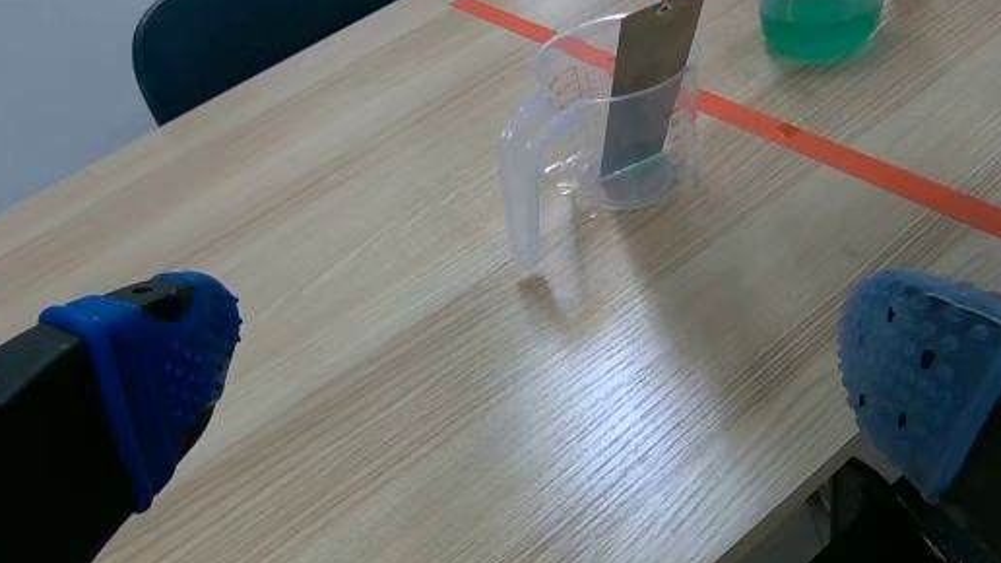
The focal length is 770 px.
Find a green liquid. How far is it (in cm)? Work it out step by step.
Pixel: (819, 18)
Opposite edges: (761, 17), (879, 17)
Span in the image = 879 - 761 = 118 px
True span ~ 7.3 cm
Depth = focal length * true span / span in the image = 770 * 7.3 / 118 = 47.6 cm
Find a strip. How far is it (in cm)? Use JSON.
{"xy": [889, 177], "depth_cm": 41.1}
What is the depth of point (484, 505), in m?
0.334
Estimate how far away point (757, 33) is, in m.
0.546
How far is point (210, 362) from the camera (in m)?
0.103
